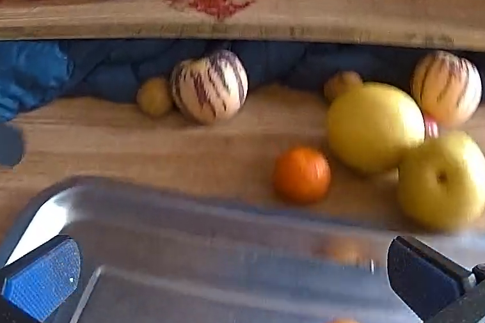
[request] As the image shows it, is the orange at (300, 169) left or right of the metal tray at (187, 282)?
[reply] right
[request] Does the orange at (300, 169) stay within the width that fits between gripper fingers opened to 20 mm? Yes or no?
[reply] No
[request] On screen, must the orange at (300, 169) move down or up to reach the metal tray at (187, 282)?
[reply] down
